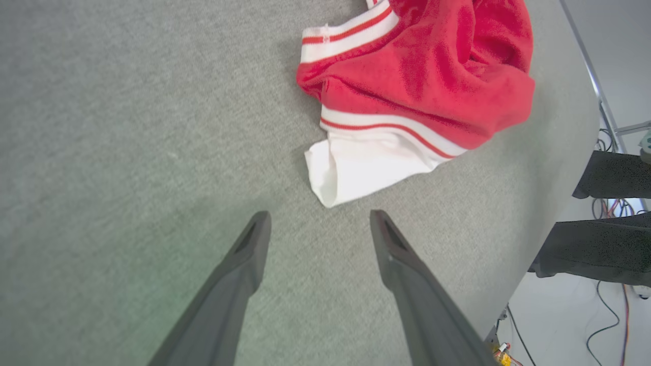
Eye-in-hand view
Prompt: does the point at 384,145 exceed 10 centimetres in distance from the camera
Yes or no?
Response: Yes

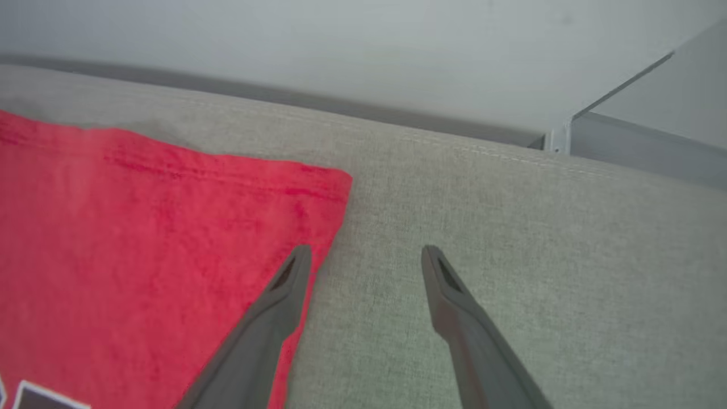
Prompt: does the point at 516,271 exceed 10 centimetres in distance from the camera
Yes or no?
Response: Yes

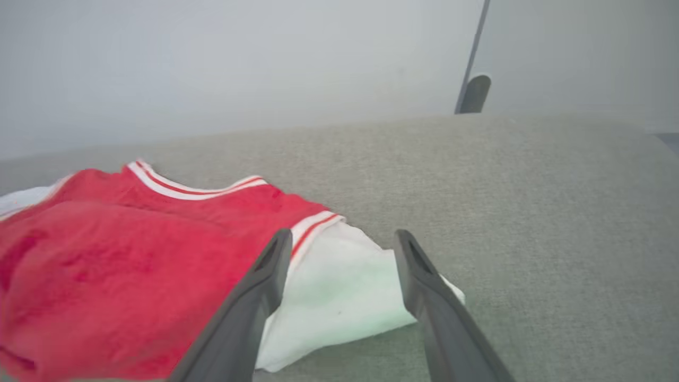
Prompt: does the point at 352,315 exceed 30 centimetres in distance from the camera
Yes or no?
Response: No

